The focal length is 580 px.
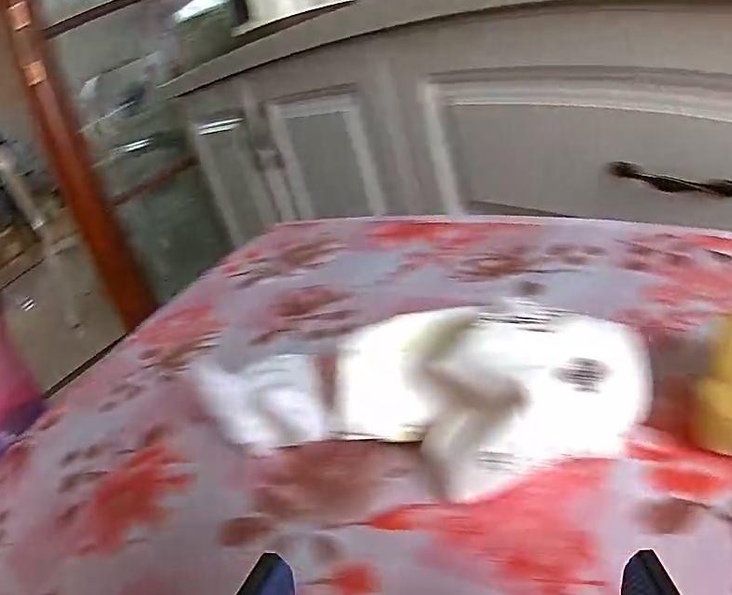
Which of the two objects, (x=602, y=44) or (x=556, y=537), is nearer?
(x=556, y=537)

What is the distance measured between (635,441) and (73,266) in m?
2.78

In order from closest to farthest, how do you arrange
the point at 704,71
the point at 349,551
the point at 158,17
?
the point at 349,551 < the point at 704,71 < the point at 158,17

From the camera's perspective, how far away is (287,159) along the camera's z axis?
3.249ft

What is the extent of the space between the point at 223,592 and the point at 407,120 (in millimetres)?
613

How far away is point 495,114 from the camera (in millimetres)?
588

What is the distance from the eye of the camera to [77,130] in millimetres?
1250

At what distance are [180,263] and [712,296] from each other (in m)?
1.46

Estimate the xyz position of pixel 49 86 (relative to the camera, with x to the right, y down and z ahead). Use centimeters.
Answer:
(-76.1, -53.7, 116.8)

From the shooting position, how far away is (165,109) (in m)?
1.43

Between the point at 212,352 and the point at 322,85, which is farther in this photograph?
the point at 322,85

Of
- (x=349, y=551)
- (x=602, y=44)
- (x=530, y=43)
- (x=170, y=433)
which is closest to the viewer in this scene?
(x=349, y=551)

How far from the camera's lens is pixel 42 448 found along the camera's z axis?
0.35 m

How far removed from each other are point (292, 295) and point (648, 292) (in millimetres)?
244

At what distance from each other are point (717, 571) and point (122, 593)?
0.24m

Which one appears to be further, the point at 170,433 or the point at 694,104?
the point at 694,104

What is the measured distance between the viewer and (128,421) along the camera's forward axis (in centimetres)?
34.2

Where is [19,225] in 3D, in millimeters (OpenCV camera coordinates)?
(-1652, -424, 2382)

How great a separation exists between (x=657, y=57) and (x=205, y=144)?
102.4 centimetres

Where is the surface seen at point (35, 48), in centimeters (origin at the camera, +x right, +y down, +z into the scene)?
(-80.0, -63.2, 112.2)

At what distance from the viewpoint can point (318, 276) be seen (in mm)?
433

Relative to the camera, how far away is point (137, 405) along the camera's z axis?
355mm

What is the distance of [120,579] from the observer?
0.733ft
